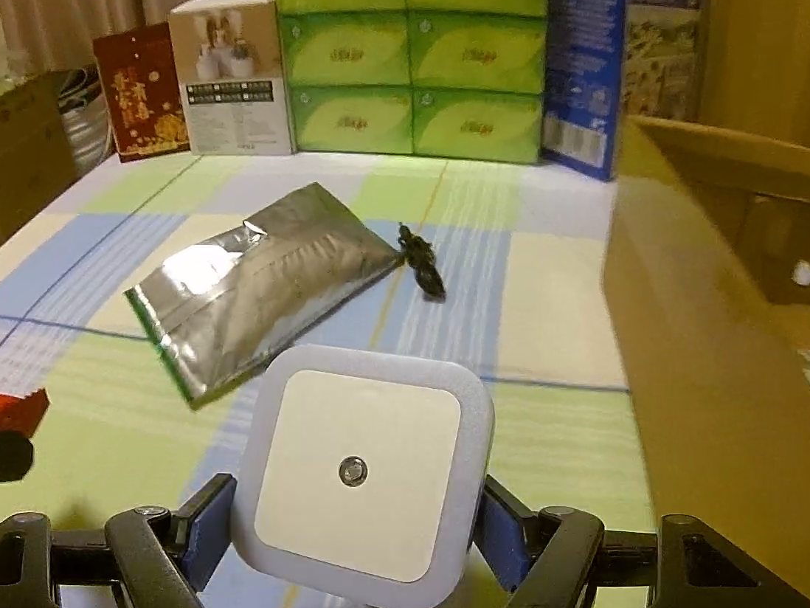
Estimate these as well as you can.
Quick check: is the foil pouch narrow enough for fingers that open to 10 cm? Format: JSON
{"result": true}
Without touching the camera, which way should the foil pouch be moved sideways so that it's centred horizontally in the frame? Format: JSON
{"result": "right"}
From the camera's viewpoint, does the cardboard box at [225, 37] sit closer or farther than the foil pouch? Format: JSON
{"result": "farther"}
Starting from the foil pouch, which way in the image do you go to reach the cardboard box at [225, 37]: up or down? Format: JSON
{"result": "up"}
